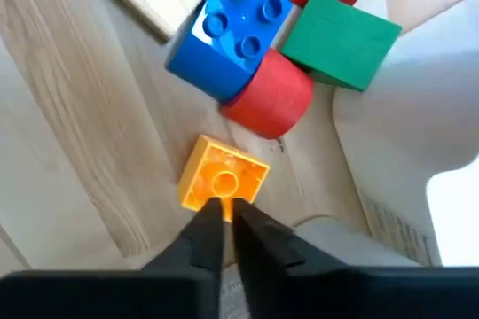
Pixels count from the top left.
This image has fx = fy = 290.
In OpenGL-style texture coordinates with v = 0 at the bottom of the image, which has the greater v, the small yellow square plastic block @ (224, 174) or the blue block @ (224, 43)?

The blue block.

If you scatter-plot the objects' pixel coordinates on matplotlib's default y-up axes without inverting them, which of the red block @ (267, 107) or the small yellow square plastic block @ (224, 174) is plotted higher?

The small yellow square plastic block.

If the image is covered over from the bottom upward, is the blue block @ (224, 43) hidden before the red block @ (267, 107)?

No.

